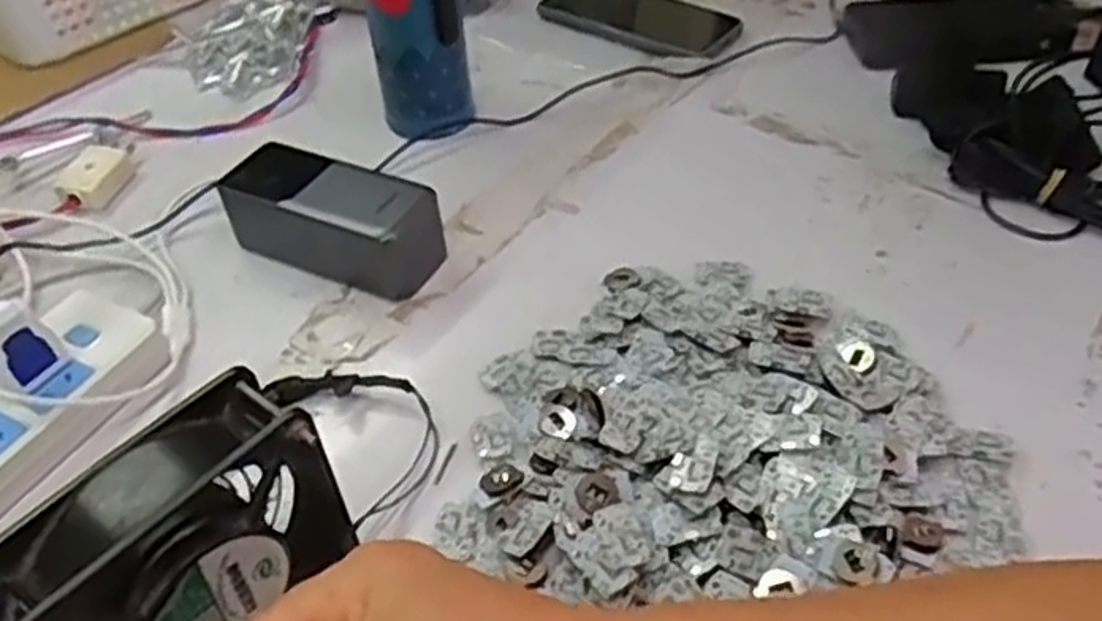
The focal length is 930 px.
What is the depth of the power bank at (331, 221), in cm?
55.9
